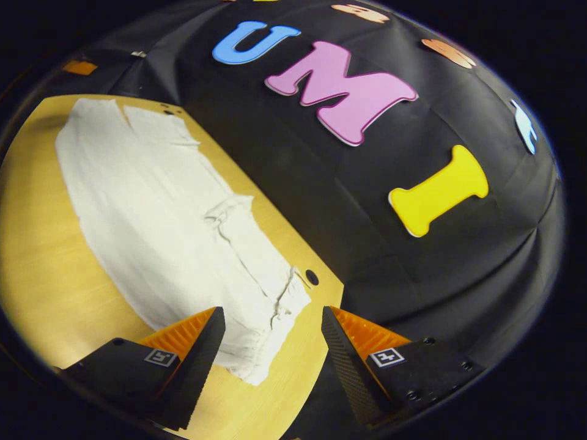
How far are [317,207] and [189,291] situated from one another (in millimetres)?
434

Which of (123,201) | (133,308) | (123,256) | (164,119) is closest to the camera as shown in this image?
(133,308)

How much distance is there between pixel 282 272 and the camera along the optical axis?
430 millimetres

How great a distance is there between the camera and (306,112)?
47.3 cm

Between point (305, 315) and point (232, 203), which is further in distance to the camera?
point (232, 203)

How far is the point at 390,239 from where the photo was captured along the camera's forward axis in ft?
1.700

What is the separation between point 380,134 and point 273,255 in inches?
17.30

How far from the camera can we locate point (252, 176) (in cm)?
62.8

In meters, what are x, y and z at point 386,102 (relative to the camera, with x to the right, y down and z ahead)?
(0.251, -0.344, 0.382)

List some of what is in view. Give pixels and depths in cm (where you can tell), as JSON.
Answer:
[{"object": "table", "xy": [40, 256]}, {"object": "gathered waist", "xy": [278, 299], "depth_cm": 35.9}, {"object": "trousers", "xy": [168, 226], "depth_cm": 28.9}]

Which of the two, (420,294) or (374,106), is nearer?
(374,106)

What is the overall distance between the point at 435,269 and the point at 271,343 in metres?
0.533

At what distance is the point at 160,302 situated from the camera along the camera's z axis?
193 mm

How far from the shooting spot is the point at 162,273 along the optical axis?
22.6 cm

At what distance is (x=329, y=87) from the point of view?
41.5 cm

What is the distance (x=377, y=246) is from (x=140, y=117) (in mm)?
903

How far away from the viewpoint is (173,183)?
0.355m

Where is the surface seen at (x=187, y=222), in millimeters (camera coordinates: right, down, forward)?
(-195, 4, 324)
